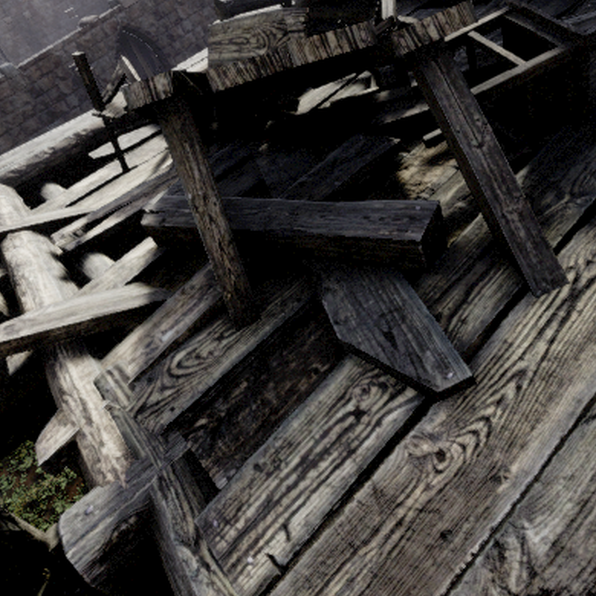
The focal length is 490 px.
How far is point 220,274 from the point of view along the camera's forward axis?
2300 millimetres

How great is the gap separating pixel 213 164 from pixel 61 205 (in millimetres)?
1751

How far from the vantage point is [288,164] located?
328 cm

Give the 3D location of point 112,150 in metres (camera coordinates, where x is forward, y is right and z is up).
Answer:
(5.06, -1.95, 1.56)

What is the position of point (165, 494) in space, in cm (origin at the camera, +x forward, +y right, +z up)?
(198, -52, -76)

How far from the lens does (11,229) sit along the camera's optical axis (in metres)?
4.01

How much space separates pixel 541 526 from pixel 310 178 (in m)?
2.15

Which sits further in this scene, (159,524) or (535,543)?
(159,524)

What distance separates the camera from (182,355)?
243 cm

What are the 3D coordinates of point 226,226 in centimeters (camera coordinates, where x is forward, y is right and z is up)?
(224, -33, 33)

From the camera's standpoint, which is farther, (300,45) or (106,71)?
(106,71)

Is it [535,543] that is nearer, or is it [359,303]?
[535,543]

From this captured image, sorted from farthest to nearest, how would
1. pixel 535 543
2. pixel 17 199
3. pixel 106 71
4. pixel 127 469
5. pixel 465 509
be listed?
pixel 106 71
pixel 17 199
pixel 127 469
pixel 465 509
pixel 535 543

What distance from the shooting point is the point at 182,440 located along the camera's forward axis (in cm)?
212

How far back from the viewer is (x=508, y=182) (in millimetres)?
1897

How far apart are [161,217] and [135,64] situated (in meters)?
16.7

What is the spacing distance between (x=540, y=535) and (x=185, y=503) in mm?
1223

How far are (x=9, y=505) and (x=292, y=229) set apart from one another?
1021 centimetres

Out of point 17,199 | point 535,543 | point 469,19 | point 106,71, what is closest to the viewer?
point 535,543

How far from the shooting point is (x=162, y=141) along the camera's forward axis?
4.94 metres

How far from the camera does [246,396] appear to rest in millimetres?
2139

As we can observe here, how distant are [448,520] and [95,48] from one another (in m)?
18.1

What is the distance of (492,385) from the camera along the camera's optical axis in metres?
1.71
